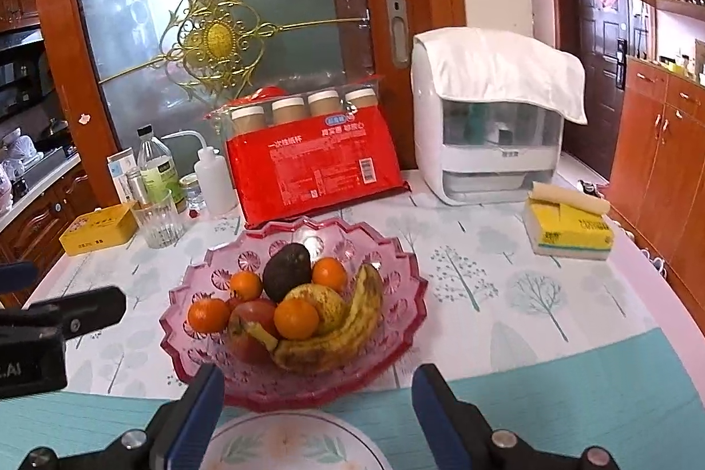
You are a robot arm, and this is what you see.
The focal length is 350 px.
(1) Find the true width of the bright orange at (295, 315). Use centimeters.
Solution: ~4.2 cm
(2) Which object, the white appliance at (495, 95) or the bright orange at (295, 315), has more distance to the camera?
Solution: The white appliance
